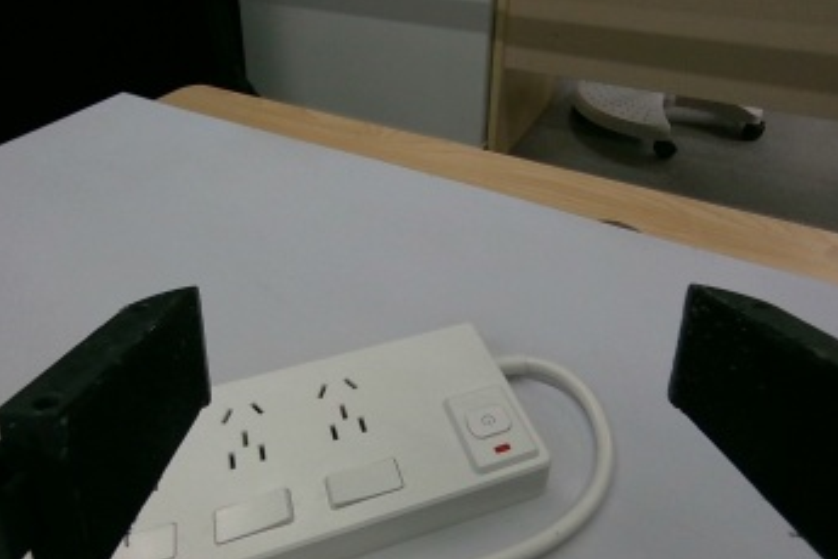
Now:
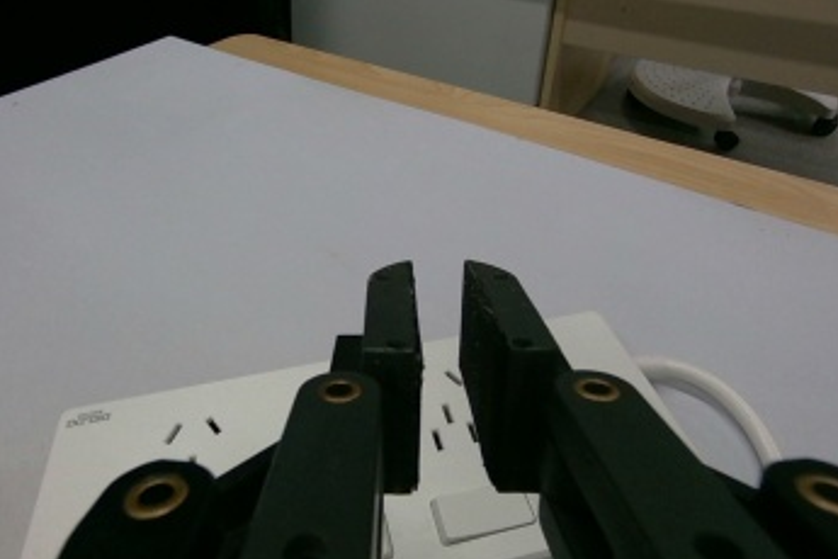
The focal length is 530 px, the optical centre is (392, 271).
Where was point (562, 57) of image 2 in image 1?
[505, 80]
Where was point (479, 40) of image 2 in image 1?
[426, 68]
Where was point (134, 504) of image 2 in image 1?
on the gripper
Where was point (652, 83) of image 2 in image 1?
[594, 99]
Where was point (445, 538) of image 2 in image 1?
[333, 504]
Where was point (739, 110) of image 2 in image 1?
[676, 120]
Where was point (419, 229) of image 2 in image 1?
[339, 262]
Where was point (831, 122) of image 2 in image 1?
[758, 128]
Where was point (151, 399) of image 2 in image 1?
hidden
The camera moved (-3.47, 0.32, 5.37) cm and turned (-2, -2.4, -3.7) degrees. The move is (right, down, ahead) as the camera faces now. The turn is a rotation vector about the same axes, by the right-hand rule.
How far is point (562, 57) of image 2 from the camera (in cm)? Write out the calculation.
Same point in image 1: (505, 80)
Lens distortion: small
With the camera's turn undone = (505, 80) rotated by (2, 2.4, 3.7) degrees = (543, 65)
Shift in x = 543 − 562 = -19 px
Pixels from centre = 543 − 392 = 151 px
Depth = (focal length × move right − pixels from centre × move ahead) / shift = (530 × (-3.47) − 151 × 5.37) / (-19) = (-1839.1 − 810.87) / (-19) = -2649.97 / (-19) = 139.5 cm
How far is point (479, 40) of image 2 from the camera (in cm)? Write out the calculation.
Same point in image 1: (426, 68)
Lens distortion: small
With the camera's turn undone = (426, 68) rotated by (2, 2.4, 3.7) degrees = (463, 49)
Shift in x = 463 − 479 = -16 px
Pixels from centre = 463 − 392 = 71 px
Depth = (focal length × move right − pixels from centre × move ahead) / shift = (530 × (-3.47) − 71 × 5.37) / (-16) = (-1839.1 − 381.27) / (-16) = -2220.37 / (-16) = 138.8 cm
